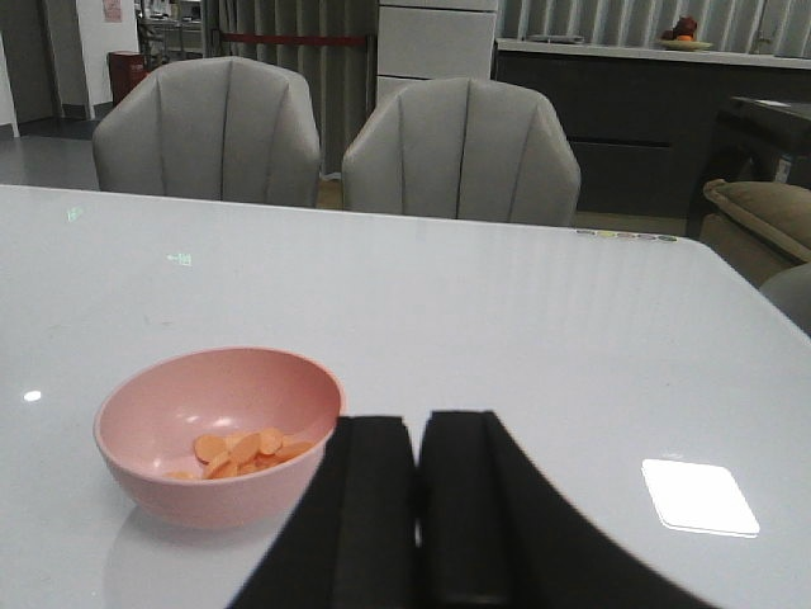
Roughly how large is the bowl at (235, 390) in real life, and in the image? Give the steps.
Physical span ~ 12.4 cm
Opposite edges: (108, 466), (344, 406)
Span in pixels = sqrt((344 - 108)**2 + (466 - 406)**2) = 244 px
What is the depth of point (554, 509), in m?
0.09
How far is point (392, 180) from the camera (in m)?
1.29
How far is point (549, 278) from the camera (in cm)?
72.0
